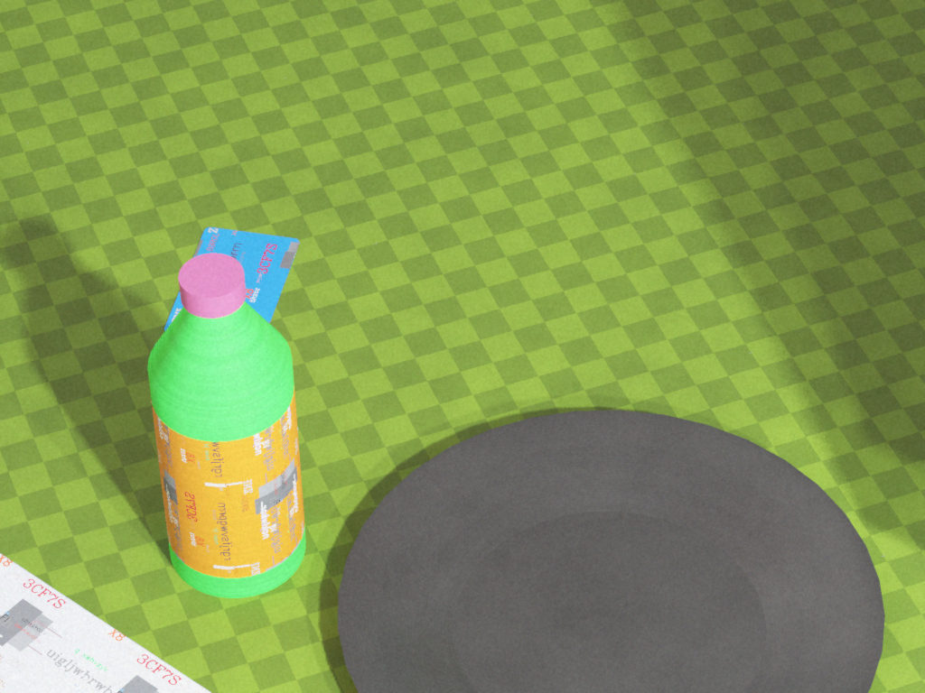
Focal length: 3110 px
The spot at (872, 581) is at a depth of 150 cm.
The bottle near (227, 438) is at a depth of 144 cm.
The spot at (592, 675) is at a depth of 148 cm.
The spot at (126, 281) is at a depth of 169 cm.
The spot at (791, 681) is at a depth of 147 cm.
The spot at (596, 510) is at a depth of 156 cm.
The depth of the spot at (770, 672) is 148 cm.
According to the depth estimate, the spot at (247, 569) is 151 cm from the camera.
